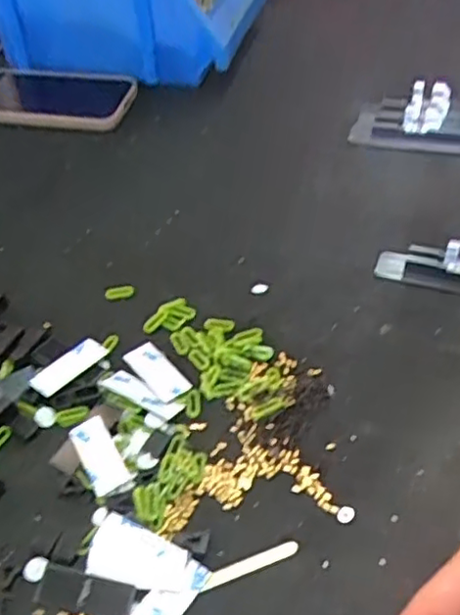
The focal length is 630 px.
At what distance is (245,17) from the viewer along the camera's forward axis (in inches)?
26.18

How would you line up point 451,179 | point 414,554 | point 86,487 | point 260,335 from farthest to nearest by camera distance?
point 451,179
point 260,335
point 86,487
point 414,554

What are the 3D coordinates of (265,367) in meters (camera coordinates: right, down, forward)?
(0.022, 0.038, 0.393)

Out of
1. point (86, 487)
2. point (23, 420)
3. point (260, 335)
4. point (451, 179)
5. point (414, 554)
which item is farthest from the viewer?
point (451, 179)

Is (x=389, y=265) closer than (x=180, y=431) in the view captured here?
No

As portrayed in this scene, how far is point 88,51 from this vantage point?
63.0 centimetres

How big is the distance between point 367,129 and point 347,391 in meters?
0.264

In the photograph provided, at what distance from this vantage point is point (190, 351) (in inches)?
15.97

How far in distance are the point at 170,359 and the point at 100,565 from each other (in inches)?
5.47

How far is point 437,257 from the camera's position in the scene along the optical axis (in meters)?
0.434

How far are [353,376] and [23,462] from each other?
0.204 meters

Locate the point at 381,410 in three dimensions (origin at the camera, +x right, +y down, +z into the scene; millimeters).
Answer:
(88, 61, 370)

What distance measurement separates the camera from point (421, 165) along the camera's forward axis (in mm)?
546

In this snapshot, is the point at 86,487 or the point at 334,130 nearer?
the point at 86,487

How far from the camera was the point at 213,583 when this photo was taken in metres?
0.298

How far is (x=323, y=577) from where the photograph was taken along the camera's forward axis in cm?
29.9

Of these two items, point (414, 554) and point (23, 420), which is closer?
point (414, 554)

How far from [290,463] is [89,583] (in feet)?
0.408

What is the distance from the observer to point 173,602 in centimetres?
29.0

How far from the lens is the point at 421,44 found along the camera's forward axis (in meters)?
0.949

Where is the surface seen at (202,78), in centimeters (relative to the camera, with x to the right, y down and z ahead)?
(-2.6, -20.3, 61.7)

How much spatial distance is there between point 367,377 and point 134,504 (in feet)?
0.530

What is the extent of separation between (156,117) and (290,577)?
0.447 metres
